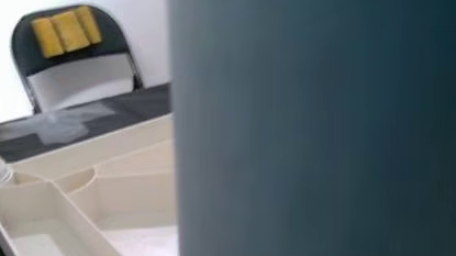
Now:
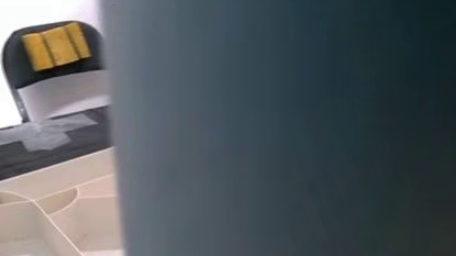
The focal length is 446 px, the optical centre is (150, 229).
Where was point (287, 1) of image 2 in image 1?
out of view
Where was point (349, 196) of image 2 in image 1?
out of view
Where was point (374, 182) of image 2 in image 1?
out of view
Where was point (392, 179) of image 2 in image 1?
out of view
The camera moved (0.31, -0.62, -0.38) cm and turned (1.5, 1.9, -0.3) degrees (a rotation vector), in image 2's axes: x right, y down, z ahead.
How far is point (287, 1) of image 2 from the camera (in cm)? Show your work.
In image 1: out of view, so can't triangulate
Depth by eye: about 4.0 cm
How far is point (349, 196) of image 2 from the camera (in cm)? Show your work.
In image 1: out of view, so can't triangulate
Depth by eye: about 4.8 cm
